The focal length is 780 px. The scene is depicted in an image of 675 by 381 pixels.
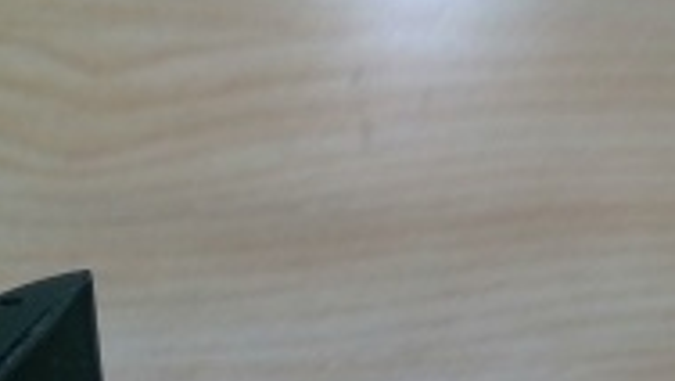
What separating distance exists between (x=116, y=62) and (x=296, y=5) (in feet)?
0.15

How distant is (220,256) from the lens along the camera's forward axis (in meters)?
0.15

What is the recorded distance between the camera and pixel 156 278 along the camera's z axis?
14.6cm

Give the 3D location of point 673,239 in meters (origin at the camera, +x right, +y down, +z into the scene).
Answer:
(0.072, 0.010, 0.165)

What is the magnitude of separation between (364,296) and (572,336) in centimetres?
4.1

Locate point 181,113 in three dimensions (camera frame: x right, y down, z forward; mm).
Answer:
(-34, -16, 173)

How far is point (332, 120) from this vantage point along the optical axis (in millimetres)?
176

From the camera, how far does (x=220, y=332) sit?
0.14 meters

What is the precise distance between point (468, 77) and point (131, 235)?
8.8 cm

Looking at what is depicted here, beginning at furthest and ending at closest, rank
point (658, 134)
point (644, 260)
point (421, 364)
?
point (658, 134), point (644, 260), point (421, 364)

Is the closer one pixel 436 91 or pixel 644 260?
pixel 644 260

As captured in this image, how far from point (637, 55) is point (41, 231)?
149mm

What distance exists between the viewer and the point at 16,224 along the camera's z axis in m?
0.15

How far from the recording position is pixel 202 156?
0.544ft

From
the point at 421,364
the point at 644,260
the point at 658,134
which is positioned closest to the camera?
the point at 421,364

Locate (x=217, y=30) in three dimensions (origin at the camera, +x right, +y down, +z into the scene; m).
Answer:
(-0.028, -0.038, 0.191)

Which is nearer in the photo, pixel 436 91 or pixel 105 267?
pixel 105 267

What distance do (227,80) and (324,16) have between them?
0.109ft

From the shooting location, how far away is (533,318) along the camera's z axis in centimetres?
14.9

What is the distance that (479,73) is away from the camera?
19.1cm

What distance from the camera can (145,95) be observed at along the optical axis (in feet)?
0.57

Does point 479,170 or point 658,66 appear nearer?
point 479,170
